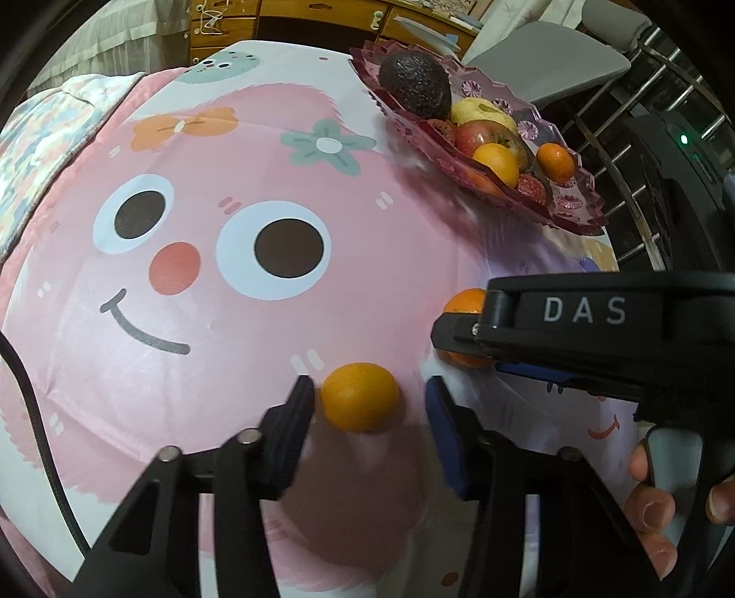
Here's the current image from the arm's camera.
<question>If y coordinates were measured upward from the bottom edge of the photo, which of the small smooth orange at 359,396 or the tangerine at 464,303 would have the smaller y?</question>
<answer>The small smooth orange.</answer>
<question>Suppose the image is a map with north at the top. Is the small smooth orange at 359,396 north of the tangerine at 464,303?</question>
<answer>No.</answer>
